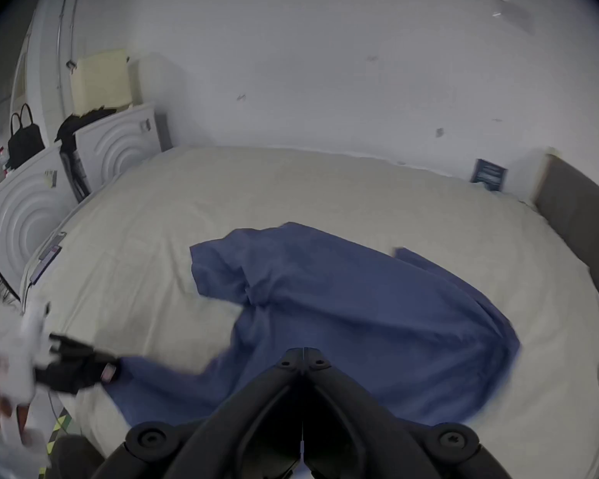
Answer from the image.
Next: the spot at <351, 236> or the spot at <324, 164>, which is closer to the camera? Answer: the spot at <351, 236>
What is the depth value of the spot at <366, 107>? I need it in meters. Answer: 0.686 meters
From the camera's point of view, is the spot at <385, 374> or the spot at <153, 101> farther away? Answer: the spot at <153, 101>
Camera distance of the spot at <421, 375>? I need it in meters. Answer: 0.199 meters
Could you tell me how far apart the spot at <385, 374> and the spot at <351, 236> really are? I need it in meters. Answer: 0.243 meters
